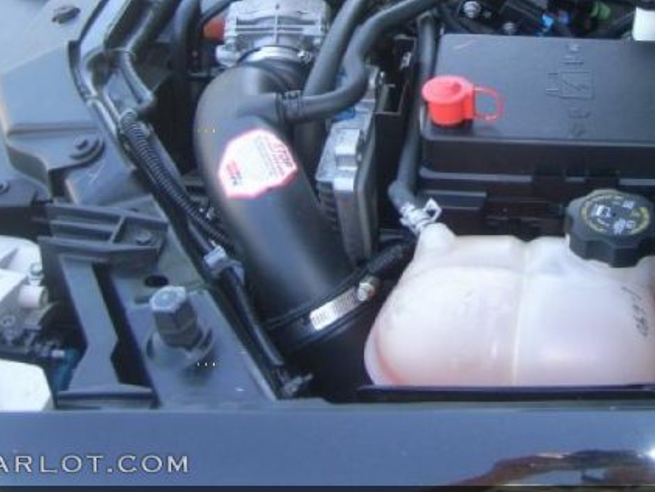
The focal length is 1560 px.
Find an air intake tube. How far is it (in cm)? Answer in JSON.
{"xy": [283, 229], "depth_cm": 131.1}
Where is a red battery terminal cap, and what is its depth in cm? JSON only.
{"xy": [459, 101], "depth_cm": 132.6}
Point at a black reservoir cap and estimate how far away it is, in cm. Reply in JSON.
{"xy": [613, 228], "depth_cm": 123.4}
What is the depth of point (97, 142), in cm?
135.8
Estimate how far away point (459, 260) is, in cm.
128.0
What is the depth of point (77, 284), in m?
1.23
